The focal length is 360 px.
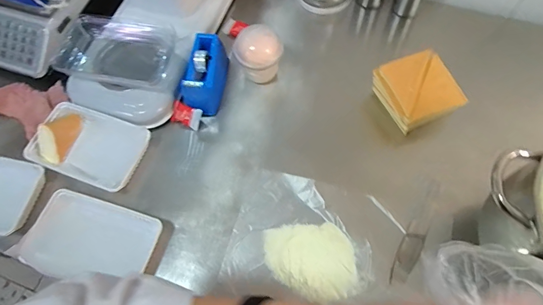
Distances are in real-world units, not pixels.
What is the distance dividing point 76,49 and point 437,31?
2.584 ft

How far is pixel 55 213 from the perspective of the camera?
1.968ft

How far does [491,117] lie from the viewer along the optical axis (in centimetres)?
85.9

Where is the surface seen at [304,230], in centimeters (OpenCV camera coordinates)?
(5.4, 12.9, 59.1)

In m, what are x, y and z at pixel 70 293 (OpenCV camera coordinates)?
(-0.176, 0.124, 0.315)

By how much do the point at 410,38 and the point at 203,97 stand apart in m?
0.53

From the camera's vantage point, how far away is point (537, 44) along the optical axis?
78.8 centimetres

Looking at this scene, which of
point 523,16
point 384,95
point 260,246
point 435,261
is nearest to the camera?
point 435,261

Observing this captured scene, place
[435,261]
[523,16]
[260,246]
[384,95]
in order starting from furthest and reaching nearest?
[523,16] > [384,95] > [260,246] > [435,261]

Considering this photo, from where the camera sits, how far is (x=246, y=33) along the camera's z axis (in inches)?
25.59

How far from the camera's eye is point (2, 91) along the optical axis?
70.9 cm

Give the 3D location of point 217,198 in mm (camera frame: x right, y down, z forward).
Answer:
(-95, 82, 637)

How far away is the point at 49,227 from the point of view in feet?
1.94

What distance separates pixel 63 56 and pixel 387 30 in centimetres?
71.2

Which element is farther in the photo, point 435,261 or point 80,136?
point 80,136

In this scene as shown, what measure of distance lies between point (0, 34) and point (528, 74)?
1.12 m

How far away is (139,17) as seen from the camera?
0.78 m

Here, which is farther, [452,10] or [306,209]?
[452,10]

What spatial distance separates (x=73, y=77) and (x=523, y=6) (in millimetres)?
934

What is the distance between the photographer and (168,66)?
69.0 centimetres

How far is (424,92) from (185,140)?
448 millimetres

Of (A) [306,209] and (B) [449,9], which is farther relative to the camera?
(B) [449,9]

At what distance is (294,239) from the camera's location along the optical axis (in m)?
0.59
